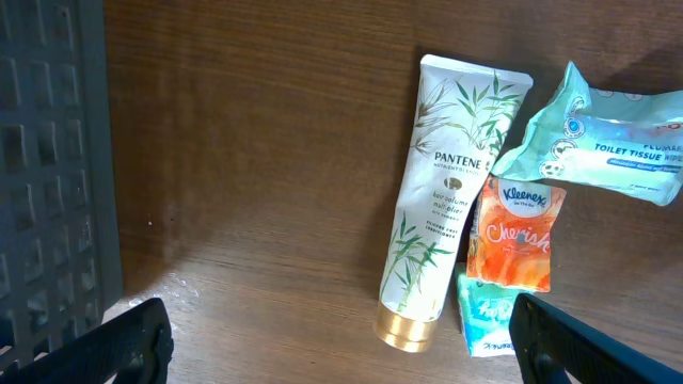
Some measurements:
narrower than 4 cm, the orange tissue pack at pixel [518, 204]?
[A] No
[B] Yes
Answer: A
What does the orange tissue pack at pixel [518, 204] measure lengthwise?
[A] 7.3 cm
[B] 11.4 cm
Answer: A
Camera-to-Pantene tube at pixel [471, 96] range?
[A] 42.8 cm
[B] 23.4 cm
[C] 12.8 cm
[D] 7.0 cm
Answer: B
Could you estimate how far the thin green packet at pixel [603, 138] is from the camera?
[A] 21.0 cm
[B] 40.4 cm
Answer: A
